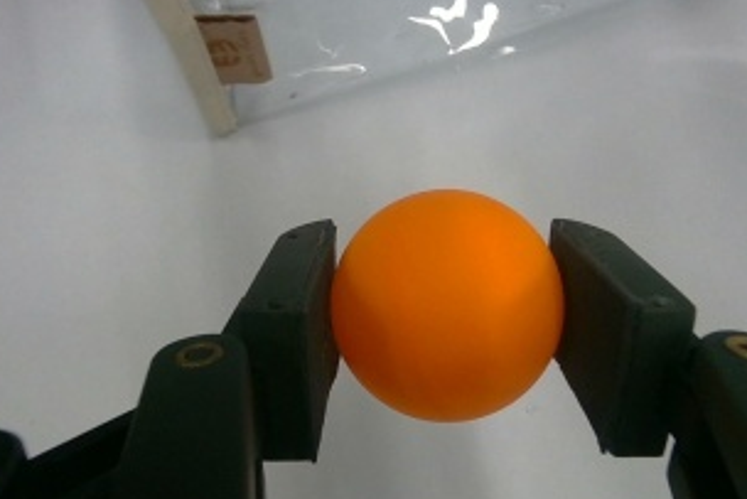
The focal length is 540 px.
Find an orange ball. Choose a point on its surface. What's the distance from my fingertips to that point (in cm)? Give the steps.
Where the fingertips would meet: pixel (446, 306), depth ≈ 11.2 cm
Orange ball: pixel (445, 301), depth ≈ 8.3 cm
Ahead = object depth - fingertip depth = 8.3 - 11.2 = -2.9 cm
Right of the fingertips ≈ -0.2 cm
Down from the fingertips ≈ -0.2 cm
Total distance = √(ahead² + right² + down²) = √((-2.9)² + (-0.2)² + (-0.2)²) = 2.9 cm
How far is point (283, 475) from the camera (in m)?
0.19
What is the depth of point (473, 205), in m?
0.09
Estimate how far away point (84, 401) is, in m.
0.20
